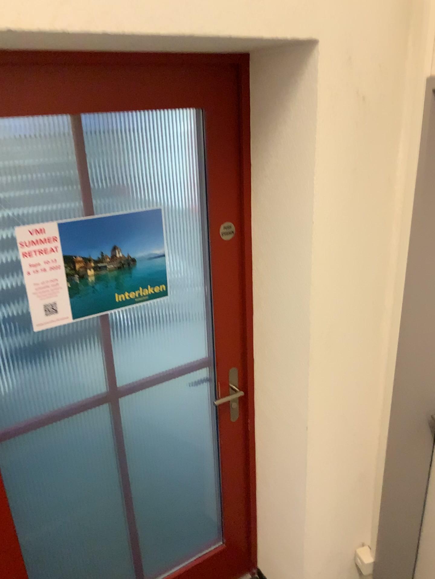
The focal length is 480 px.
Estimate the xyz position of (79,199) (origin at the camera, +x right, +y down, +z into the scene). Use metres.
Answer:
(-0.39, -0.24, 1.36)

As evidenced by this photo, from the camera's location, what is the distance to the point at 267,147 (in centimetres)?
142

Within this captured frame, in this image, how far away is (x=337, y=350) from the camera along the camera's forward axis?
1551mm

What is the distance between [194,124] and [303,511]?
137 centimetres

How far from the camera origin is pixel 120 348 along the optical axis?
2814mm

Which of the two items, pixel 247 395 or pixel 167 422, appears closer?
pixel 167 422

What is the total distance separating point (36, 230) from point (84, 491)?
2.92 feet

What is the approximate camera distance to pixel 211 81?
1.40m

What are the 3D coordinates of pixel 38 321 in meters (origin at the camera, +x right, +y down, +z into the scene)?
(-0.50, 0.11, 1.35)

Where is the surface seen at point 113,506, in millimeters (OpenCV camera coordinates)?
(-356, 771, 1661)

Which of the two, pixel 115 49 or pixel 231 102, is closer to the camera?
pixel 115 49

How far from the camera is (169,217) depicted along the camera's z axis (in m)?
1.88

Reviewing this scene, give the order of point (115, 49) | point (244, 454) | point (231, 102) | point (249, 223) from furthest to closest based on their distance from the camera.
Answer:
point (244, 454), point (249, 223), point (231, 102), point (115, 49)

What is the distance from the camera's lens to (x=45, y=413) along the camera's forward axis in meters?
1.49

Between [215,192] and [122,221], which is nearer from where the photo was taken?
[122,221]

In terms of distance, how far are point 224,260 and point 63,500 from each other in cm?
94

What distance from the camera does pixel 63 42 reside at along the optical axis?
1023mm

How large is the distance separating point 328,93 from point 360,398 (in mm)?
1025

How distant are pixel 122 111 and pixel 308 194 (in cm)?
55

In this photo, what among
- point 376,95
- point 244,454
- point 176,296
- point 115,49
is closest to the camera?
point 115,49

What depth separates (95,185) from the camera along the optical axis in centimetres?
226

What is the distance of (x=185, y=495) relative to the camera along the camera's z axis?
186cm

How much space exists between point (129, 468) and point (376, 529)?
96cm
